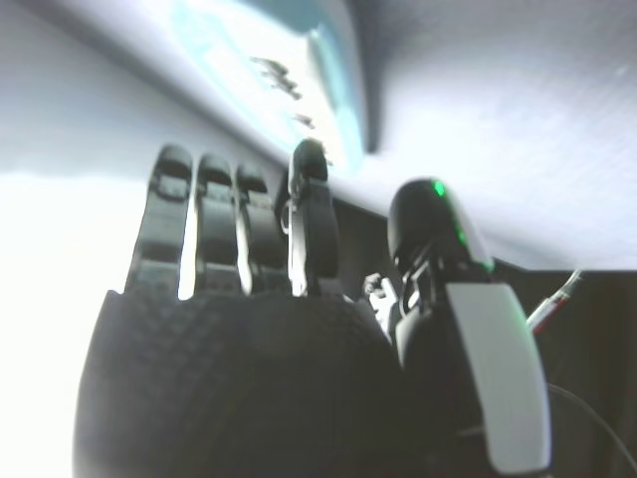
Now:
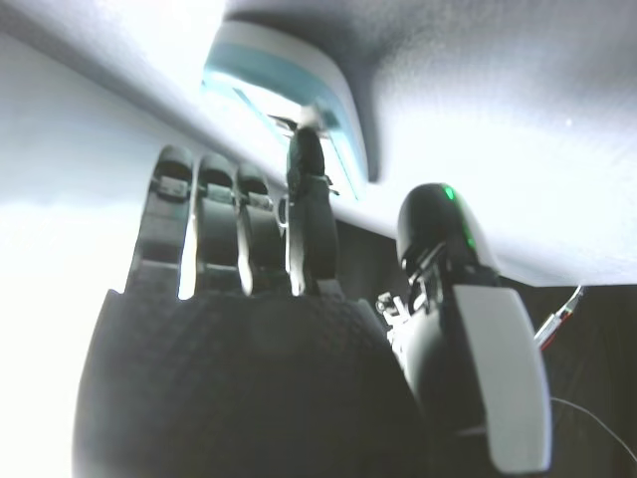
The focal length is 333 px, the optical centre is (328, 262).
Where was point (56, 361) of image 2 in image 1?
[33, 342]
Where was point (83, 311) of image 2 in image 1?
[61, 289]
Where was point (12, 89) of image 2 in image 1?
out of view
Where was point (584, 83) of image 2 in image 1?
out of view
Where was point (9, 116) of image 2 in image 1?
out of view
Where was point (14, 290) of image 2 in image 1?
out of view
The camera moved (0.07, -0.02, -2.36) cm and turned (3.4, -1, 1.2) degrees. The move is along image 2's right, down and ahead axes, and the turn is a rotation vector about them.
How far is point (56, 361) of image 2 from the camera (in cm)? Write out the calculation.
Same point in image 1: (33, 342)
Lens distortion: too large to triangulate
Depth by eye ≈ 38.6 cm
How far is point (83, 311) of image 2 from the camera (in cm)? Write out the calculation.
Same point in image 1: (61, 289)
Lens distortion: too large to triangulate
Depth by eye ≈ 40.8 cm
